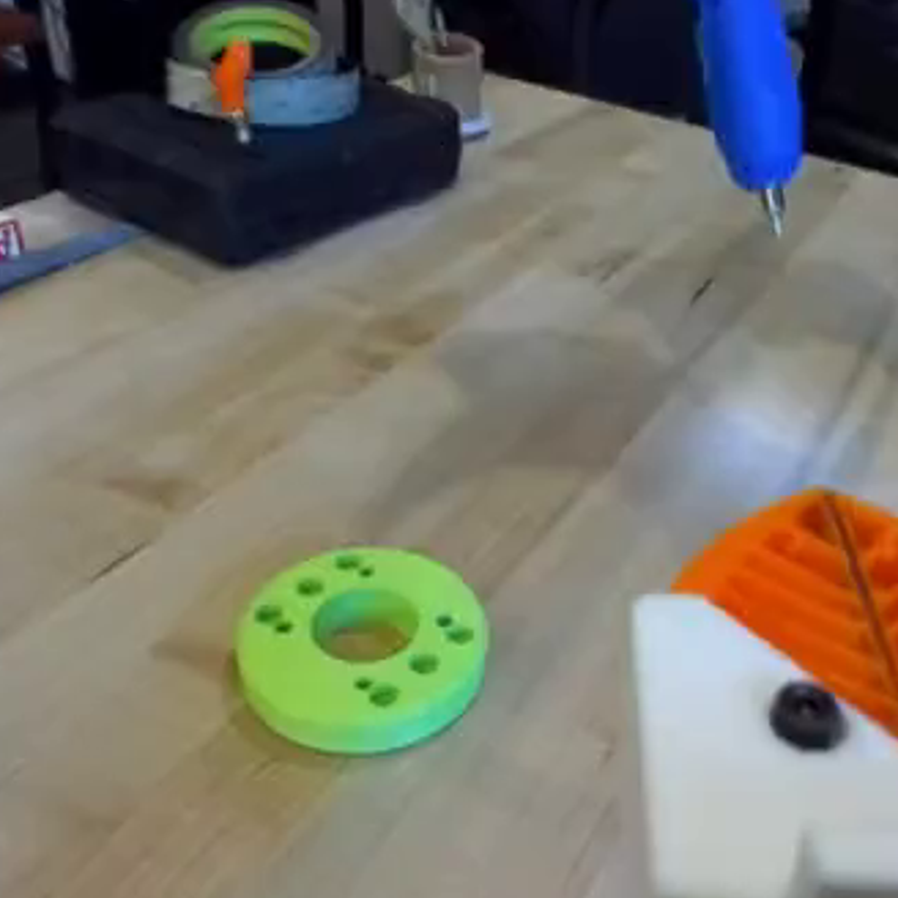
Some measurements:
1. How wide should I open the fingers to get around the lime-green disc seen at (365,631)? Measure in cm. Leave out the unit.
8.6
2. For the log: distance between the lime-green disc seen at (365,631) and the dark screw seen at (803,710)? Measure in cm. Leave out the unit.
28.7
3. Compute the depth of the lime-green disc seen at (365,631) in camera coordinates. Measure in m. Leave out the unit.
0.377
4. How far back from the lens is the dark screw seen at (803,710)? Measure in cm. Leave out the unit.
11.3
